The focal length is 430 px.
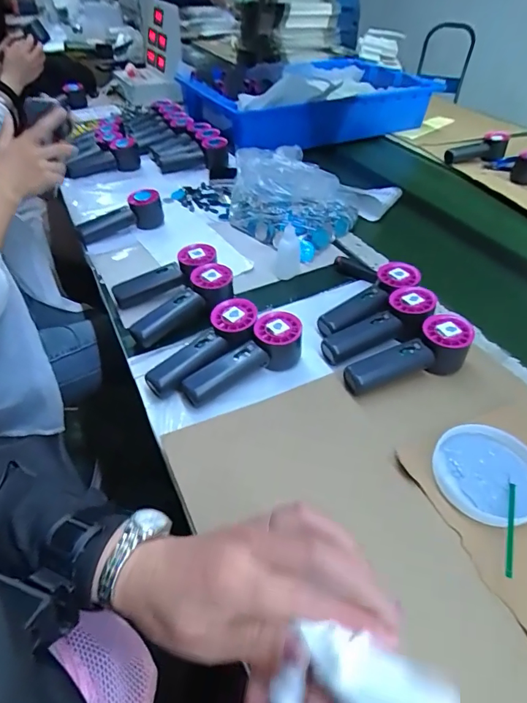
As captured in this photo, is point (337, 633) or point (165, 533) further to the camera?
point (165, 533)

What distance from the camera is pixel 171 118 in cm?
110.5

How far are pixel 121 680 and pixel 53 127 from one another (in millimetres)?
730

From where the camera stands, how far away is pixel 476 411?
1.598 ft

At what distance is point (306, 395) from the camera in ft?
1.642

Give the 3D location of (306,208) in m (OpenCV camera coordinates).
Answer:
(0.078, -0.257, 0.782)

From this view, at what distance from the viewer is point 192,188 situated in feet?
3.071

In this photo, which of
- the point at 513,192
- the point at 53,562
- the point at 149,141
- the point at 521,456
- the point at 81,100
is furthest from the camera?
the point at 81,100

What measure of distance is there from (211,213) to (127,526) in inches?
25.89

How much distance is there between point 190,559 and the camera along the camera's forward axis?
26.7 centimetres

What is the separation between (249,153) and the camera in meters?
0.835

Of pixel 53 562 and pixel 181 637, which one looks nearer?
pixel 181 637

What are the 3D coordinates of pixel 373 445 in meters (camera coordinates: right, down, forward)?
(0.117, 0.100, 0.460)

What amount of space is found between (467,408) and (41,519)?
1.420 ft

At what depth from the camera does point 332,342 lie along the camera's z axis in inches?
21.29

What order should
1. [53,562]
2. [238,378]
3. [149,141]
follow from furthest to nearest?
[149,141]
[238,378]
[53,562]

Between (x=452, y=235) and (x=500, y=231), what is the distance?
13.1 centimetres

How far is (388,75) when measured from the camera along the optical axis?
1.308 m

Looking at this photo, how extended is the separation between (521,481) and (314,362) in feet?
0.826

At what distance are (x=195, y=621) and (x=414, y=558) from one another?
22.6 centimetres

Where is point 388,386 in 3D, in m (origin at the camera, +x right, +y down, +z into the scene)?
(0.146, 0.041, 0.506)

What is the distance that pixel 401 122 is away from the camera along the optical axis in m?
1.208

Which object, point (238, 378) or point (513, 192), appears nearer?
point (238, 378)
